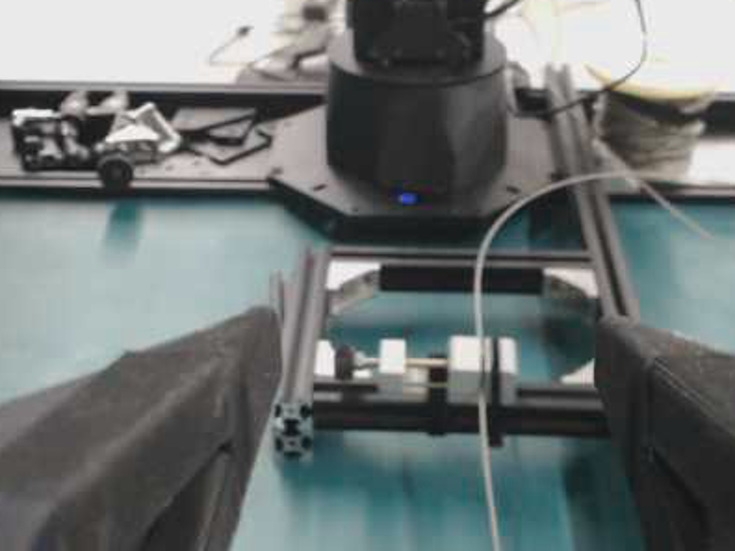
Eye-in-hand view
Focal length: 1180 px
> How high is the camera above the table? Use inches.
14.7 in.
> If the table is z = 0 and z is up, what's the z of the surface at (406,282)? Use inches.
0.8 in.
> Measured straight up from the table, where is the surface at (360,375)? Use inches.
1.6 in.
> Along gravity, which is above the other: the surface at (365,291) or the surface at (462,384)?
The surface at (462,384).
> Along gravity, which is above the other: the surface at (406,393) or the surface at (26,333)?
The surface at (406,393).
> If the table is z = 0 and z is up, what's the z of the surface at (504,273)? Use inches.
0.9 in.
